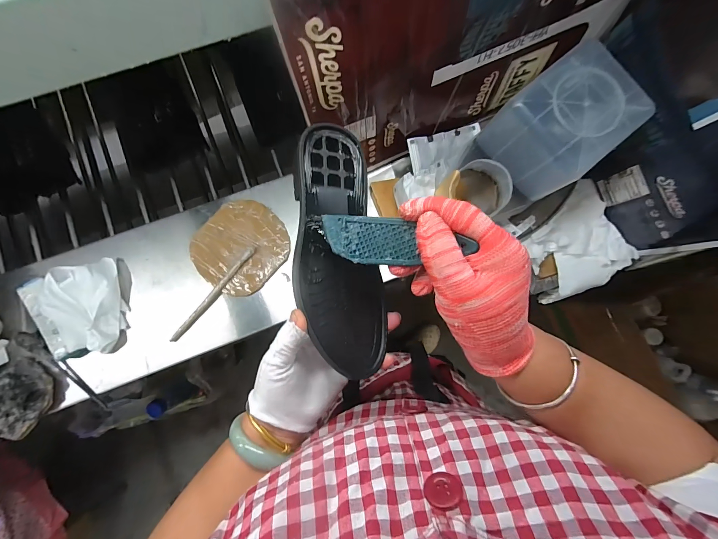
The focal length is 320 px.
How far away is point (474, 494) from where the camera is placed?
0.671 feet

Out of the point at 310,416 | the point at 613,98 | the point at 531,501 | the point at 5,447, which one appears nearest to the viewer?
the point at 531,501

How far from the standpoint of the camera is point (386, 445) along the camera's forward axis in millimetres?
236

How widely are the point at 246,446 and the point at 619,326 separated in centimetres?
101.6

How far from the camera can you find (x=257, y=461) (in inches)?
11.04

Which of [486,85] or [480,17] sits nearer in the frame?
[480,17]

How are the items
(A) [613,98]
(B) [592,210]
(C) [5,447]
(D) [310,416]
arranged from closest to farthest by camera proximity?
(D) [310,416]
(A) [613,98]
(B) [592,210]
(C) [5,447]

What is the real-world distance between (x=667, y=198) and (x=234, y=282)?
25.47 inches

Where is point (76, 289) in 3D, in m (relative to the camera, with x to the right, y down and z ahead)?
(-0.443, 0.032, 0.503)

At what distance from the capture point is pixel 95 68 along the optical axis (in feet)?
0.98

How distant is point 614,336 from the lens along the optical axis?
0.91m

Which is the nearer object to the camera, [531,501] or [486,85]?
[531,501]

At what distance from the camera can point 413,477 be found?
8.52 inches

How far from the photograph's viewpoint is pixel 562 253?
0.55m

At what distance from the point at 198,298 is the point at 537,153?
549 mm

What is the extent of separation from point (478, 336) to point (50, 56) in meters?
0.42

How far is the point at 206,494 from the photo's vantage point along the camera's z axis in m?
0.28

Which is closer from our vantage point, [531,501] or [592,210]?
[531,501]

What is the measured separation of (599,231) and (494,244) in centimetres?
47.4

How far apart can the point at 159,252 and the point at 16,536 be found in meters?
0.86

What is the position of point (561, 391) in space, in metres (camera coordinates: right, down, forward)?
(0.149, 0.090, 0.236)

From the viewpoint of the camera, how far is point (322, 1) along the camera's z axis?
0.29m

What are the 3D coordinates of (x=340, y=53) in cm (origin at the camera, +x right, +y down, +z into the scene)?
(-1.9, -22.8, 34.0)
